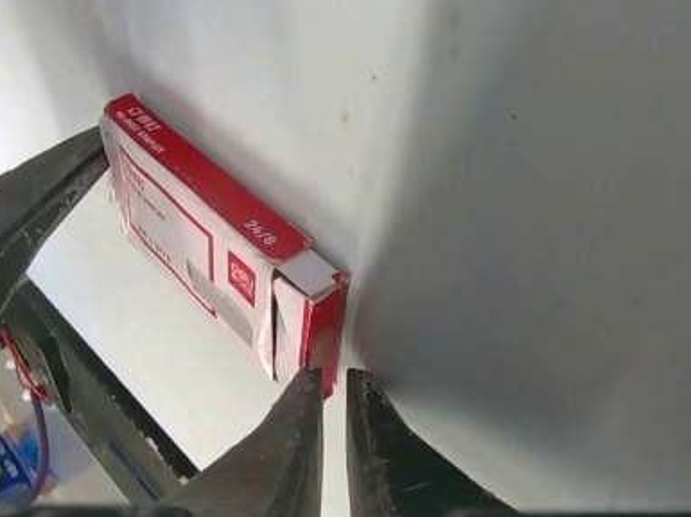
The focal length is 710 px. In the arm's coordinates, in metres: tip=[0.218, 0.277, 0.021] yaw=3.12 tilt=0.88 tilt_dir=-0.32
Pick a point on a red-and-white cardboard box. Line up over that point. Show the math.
Red-and-white cardboard box: pixel (253, 271)
Where the gripper would land: (348, 369)
Error right in the picture ≈ -0.013 m
Error up in the picture ≈ 0.025 m
Picture right, in the arm's axes = (cos(yaw), sin(yaw)) = (cos(3.12), sin(3.12)) = (-1.000, 0.022)
Picture up, in the arm's axes = (-sin(yaw), cos(yaw)) = (-0.022, -1.000)
Move = error right × picture right + error up × picture up = -0.013 × (-1.000, 0.022) + 0.025 × (-0.022, -1.000) = (0.012, -0.025) m
Goal = tip + move = (0.218, 0.277) + (0.012, -0.025) = (0.230, 0.252) m
Length of the move = √(0.012² + (-0.025)²) = 0.028 m
Lined up before the move (within 0.02 m)? 0.028 ≥ 0.02, so no
